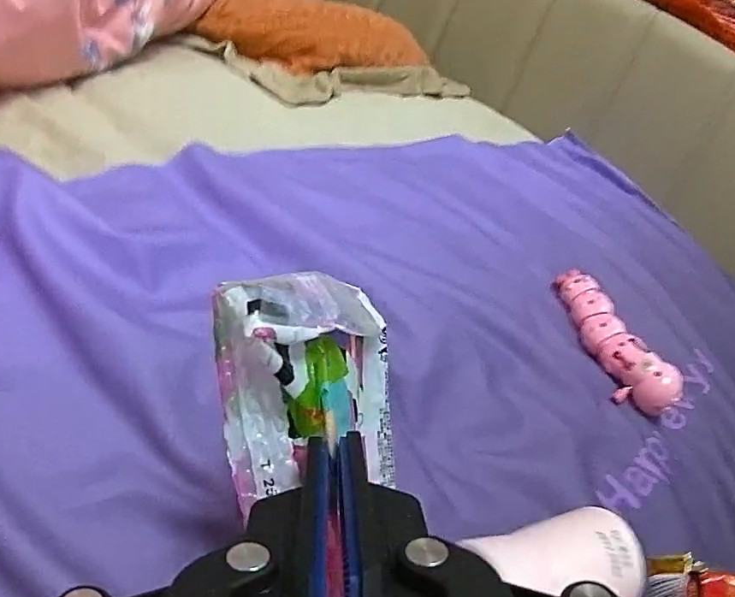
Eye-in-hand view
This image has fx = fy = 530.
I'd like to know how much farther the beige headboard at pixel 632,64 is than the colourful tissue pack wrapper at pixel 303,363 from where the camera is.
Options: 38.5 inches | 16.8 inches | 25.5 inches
25.5 inches
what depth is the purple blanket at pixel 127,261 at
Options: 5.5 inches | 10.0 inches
10.0 inches
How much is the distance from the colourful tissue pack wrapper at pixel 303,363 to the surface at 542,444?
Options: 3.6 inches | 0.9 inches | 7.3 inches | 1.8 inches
7.3 inches
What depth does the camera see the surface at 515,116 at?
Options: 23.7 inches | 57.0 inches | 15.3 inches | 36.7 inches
36.7 inches
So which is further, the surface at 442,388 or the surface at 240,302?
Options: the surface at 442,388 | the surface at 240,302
the surface at 442,388
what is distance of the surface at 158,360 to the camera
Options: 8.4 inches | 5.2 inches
8.4 inches
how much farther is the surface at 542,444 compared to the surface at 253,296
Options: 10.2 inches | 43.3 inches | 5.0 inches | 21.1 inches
5.0 inches
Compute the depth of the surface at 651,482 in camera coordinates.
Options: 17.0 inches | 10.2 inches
10.2 inches
